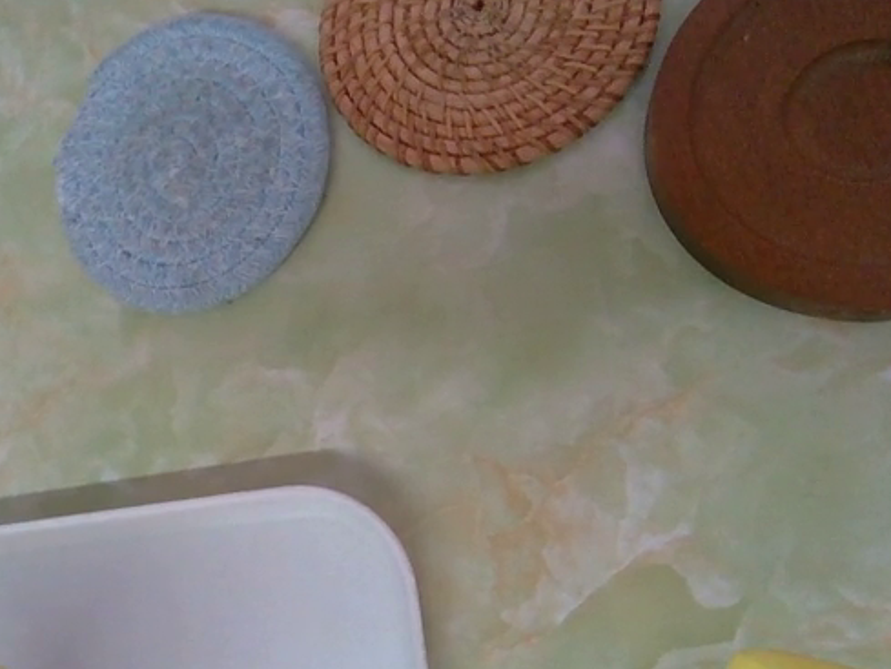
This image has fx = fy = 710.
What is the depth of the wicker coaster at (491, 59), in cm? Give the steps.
Real size ≈ 9.8 cm
Edge pixels: (325, 75), (636, 75)
Apparent size = 636 − 325 = 311 px
Distance from the camera = focal length × real size / apparent size = 710 × 9.8 / 311 = 22.4 cm
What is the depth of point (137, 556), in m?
0.236
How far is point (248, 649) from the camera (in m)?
0.223
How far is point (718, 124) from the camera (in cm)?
19.8
